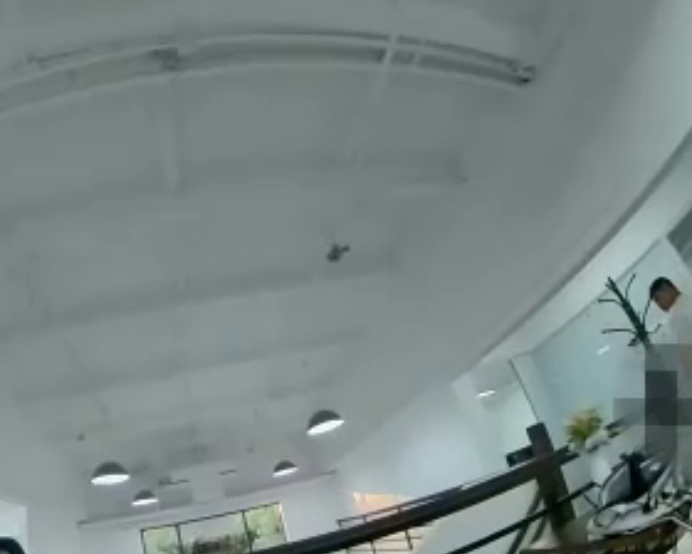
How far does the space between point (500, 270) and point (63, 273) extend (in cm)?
421.2

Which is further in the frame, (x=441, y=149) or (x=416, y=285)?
(x=416, y=285)

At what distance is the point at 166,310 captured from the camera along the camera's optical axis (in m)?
3.856

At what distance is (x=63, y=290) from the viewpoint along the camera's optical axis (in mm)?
2973

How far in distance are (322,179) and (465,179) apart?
5.077 feet

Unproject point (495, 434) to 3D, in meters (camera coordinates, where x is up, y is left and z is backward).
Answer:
(-1.872, -2.048, -4.864)

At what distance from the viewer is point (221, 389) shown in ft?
18.601

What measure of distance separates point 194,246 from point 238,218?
498 mm

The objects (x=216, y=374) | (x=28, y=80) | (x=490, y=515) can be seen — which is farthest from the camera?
(x=216, y=374)

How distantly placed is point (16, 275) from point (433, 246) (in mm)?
4463

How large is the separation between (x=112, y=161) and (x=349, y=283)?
3.208 m

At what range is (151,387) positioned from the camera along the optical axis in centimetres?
477.6

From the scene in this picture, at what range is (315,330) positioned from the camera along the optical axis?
5.564 metres

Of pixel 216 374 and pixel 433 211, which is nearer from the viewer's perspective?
pixel 433 211

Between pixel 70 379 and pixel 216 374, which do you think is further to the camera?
pixel 216 374

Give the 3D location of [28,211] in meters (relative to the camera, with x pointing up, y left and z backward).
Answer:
(0.694, 2.347, -2.272)

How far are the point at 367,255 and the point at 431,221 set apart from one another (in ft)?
2.722

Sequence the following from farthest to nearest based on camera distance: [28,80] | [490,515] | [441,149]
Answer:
1. [441,149]
2. [490,515]
3. [28,80]

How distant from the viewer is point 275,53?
240.7 centimetres

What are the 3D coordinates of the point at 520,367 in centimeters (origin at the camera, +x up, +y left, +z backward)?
(-116.5, -258.7, -568.4)

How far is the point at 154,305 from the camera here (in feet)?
12.335

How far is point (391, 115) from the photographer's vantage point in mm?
3346

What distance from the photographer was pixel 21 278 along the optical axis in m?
2.584
